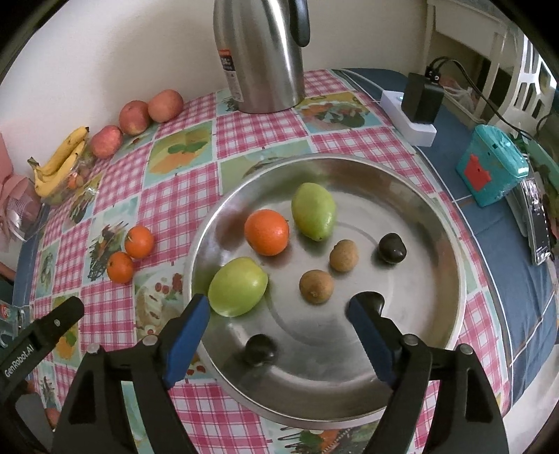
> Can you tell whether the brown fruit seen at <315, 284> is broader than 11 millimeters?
Yes
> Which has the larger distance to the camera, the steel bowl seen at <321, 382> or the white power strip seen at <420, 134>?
The white power strip
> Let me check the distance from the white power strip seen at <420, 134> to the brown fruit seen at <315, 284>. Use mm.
250 millimeters
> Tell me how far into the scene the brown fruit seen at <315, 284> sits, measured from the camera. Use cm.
15.5 centimeters
